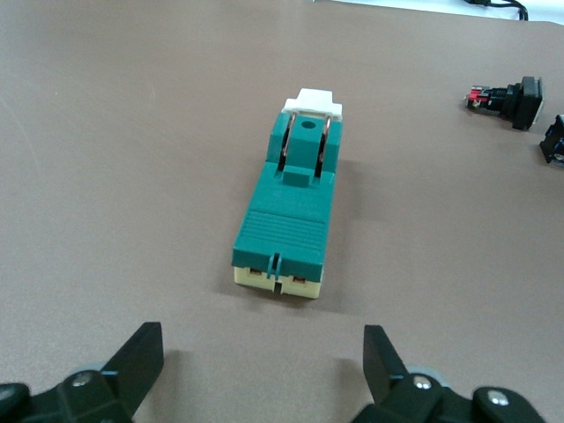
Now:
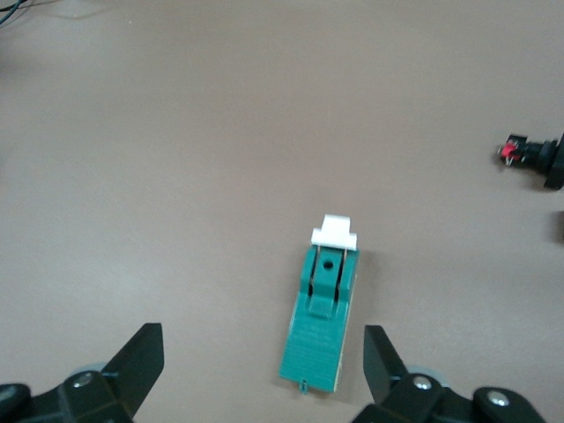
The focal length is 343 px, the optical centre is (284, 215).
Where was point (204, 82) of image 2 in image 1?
[152, 30]
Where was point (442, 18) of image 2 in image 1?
[391, 27]
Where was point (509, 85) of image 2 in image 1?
[459, 67]
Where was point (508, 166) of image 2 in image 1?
[477, 110]
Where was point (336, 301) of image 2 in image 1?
[318, 170]
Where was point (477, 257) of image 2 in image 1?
[467, 172]
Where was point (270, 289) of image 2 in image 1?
[217, 187]
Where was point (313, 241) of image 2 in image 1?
[286, 108]
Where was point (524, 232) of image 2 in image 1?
[507, 156]
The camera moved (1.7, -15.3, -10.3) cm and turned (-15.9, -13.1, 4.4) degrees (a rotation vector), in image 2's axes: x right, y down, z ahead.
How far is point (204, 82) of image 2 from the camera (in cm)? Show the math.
In image 1: (152, 30)
Lens distortion: small
With the camera's turn undone = (152, 30) rotated by (15.9, 13.1, -4.4) degrees = (199, -88)
Disparity in y = -88 - 82 = -170 px
Pixels from centre = -88 - 215 = -303 px
Depth = (focal length * move down - pixels from centre * move ahead) / disparity = (343 * (-15.3) - (-303) * (-10.3)) / (-170) = (-5247.9 - 3120.9) / (-170) = -8368.8 / (-170) = 49.2 cm
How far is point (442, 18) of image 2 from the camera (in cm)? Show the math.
In image 1: (391, 27)
Lens distortion: small
With the camera's turn undone = (391, 27) rotated by (15.9, 13.1, -4.4) degrees = (502, -176)
Disparity in y = -176 - 18 = -194 px
Pixels from centre = -176 - 215 = -391 px
Depth = (focal length * move down - pixels from centre * move ahead) / disparity = (343 * (-15.3) - (-391) * (-10.3)) / (-194) = (-5247.9 - 4027.3) / (-194) = -9275.2 / (-194) = 47.8 cm
